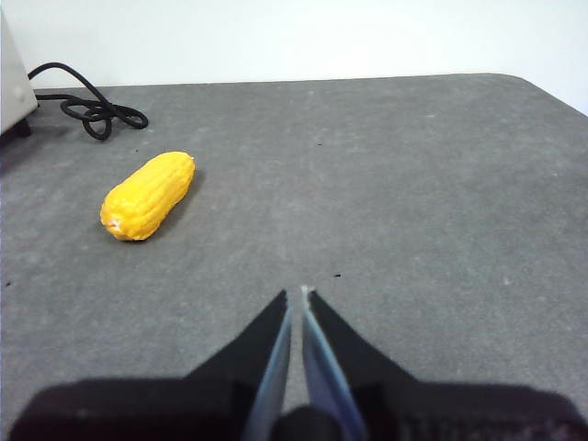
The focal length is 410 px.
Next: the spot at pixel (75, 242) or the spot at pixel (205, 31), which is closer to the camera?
That would be the spot at pixel (75, 242).

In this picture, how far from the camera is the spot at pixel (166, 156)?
Somewhere near 15.8 inches.

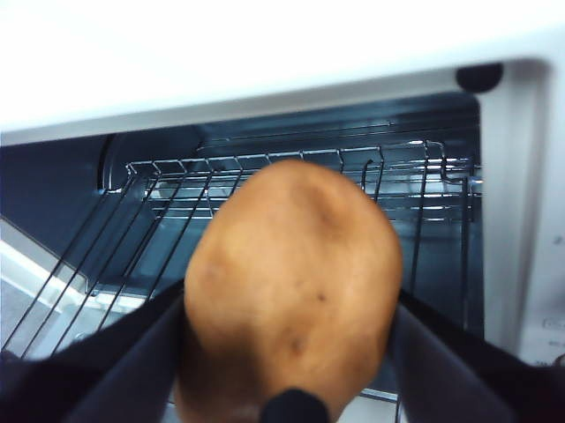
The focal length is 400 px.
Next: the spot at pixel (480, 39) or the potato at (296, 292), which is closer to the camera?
That would be the spot at pixel (480, 39).

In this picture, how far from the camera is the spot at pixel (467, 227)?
Somewhere near 9.3 inches.

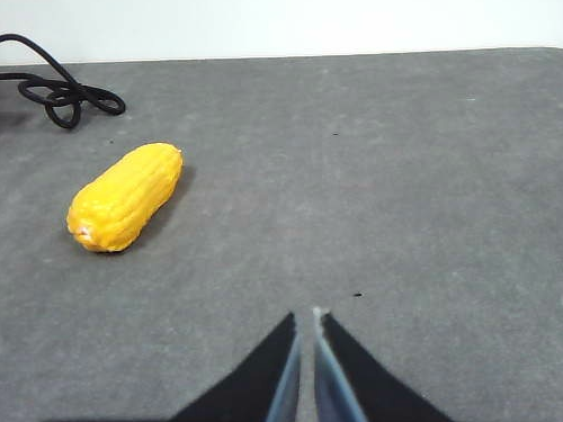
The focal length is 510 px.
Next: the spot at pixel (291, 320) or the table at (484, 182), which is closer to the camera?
That would be the spot at pixel (291, 320).

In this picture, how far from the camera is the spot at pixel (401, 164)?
Somewhere near 17.5 inches.

